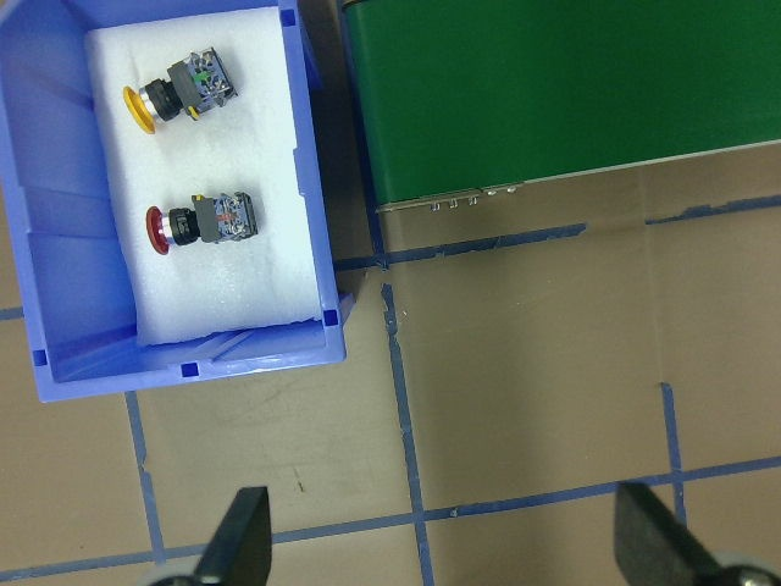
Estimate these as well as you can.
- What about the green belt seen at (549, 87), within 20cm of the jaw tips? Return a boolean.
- false
